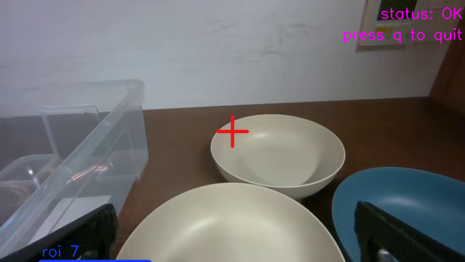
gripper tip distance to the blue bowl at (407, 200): 31.9 centimeters
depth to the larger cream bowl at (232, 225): 28.3 centimeters
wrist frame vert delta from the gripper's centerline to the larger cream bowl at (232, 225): down by 15.1 centimeters
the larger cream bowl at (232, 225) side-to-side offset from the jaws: right by 0.2 centimeters
